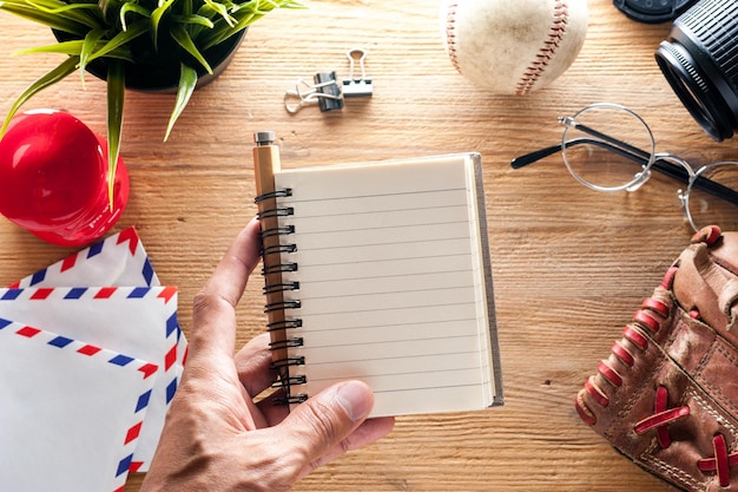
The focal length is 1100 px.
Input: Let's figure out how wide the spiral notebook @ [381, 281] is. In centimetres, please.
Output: 10.6 cm.
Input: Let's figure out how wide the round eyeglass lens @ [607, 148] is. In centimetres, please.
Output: 5.1 cm.
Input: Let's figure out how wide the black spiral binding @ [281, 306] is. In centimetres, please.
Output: 1.4 cm.
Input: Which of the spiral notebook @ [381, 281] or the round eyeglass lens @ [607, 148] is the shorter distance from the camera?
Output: The spiral notebook.
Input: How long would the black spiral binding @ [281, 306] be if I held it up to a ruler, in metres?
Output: 0.089 m.
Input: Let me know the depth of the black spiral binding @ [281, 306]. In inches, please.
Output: 18.3 in.
